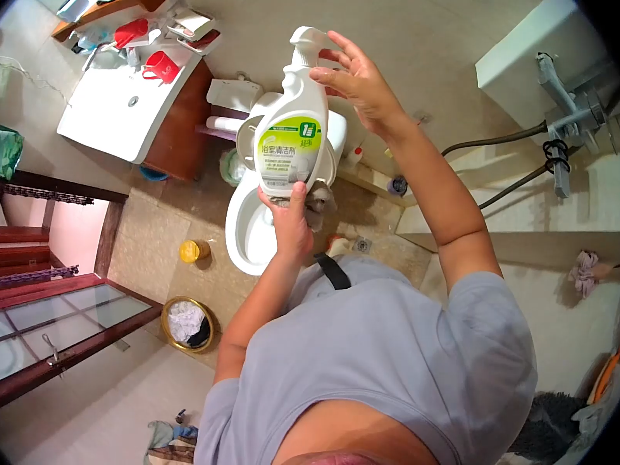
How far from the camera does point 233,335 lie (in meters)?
0.35

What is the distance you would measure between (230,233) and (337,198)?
25.64 inches

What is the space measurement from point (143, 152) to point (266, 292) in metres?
0.62

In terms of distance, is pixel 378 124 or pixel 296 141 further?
pixel 296 141

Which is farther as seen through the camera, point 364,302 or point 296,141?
point 296,141

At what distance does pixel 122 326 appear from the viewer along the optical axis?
863 mm

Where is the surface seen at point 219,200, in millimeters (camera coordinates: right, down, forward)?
(-579, -208, 1433)

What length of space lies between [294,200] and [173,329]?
142.3 centimetres

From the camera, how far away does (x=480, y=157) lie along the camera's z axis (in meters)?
0.58

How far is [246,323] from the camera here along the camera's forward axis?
35.8cm

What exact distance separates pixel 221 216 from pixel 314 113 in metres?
1.29

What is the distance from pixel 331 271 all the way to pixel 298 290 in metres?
0.07

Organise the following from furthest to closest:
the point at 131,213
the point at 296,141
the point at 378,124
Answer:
1. the point at 131,213
2. the point at 296,141
3. the point at 378,124

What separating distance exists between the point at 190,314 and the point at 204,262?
1.162 feet

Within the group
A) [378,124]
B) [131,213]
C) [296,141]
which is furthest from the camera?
[131,213]

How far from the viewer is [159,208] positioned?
53.59 inches

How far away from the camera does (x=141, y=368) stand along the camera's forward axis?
37.41 inches

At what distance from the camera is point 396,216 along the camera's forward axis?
1394 mm

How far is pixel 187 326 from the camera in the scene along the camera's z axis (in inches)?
50.36

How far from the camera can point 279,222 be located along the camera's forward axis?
37.0 centimetres

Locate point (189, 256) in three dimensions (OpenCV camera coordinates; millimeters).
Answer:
(-667, 131, 1187)

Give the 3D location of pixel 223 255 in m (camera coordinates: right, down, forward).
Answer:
(-0.532, 0.143, 1.388)
